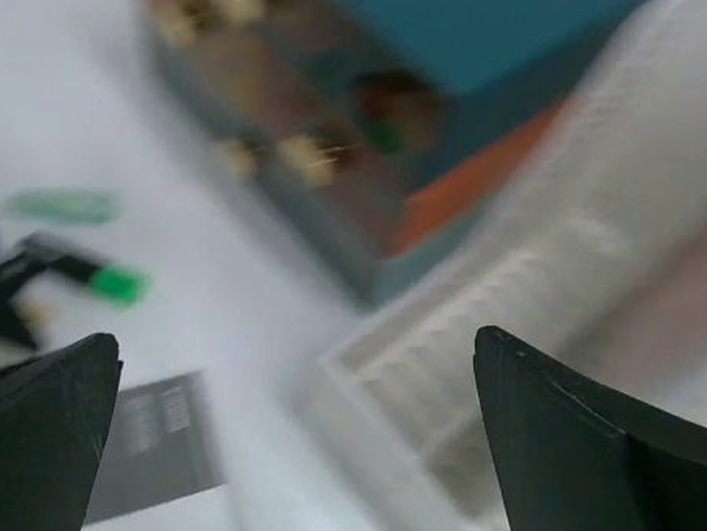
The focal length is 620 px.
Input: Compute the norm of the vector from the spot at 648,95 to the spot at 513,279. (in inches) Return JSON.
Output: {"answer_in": 7.7}
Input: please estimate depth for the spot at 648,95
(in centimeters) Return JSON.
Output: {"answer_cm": 39.5}
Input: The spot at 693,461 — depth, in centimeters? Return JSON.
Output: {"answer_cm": 7.0}
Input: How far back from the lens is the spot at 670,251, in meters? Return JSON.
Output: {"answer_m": 0.435}
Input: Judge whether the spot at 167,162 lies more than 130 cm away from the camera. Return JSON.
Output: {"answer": false}
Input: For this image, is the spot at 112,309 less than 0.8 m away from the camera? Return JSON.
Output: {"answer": true}
